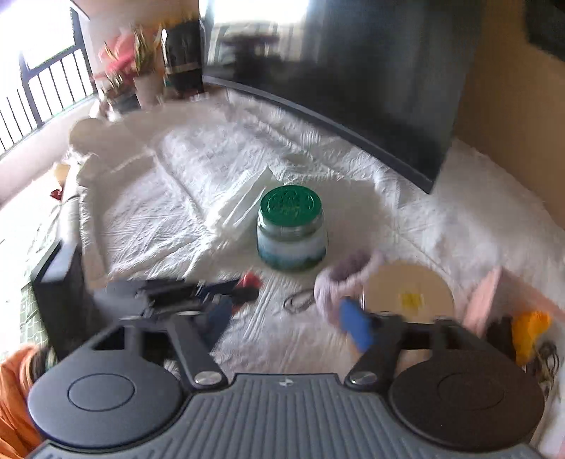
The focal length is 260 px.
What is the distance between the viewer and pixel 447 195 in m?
0.32

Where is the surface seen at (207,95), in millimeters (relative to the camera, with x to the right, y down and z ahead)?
(-228, -411, 639)

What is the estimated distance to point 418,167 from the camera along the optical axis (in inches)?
10.83

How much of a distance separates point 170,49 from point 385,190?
851mm

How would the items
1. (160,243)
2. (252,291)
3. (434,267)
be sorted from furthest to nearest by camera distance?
(160,243) → (434,267) → (252,291)

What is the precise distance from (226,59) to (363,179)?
0.50 metres

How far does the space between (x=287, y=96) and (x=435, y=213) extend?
1.089 ft

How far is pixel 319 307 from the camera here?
25.1 cm

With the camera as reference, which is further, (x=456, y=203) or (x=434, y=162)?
(x=456, y=203)

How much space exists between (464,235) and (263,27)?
1.661 ft

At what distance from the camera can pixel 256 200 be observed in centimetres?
32.7

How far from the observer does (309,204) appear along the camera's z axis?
277mm

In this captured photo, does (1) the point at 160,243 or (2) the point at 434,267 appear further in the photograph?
(1) the point at 160,243

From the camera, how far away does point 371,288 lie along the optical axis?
0.18 metres

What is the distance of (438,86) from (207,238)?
340 millimetres

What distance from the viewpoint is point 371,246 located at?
13.29 inches

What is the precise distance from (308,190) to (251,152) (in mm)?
181

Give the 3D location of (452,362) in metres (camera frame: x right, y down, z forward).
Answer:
(0.045, 0.033, 0.056)

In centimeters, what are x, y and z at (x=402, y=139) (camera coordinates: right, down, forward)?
(13.8, -12.2, 27.9)

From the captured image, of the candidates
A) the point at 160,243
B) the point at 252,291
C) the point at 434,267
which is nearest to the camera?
the point at 252,291

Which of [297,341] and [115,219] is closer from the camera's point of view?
[297,341]

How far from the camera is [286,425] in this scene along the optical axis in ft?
0.14

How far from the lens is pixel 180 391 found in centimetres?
5.0
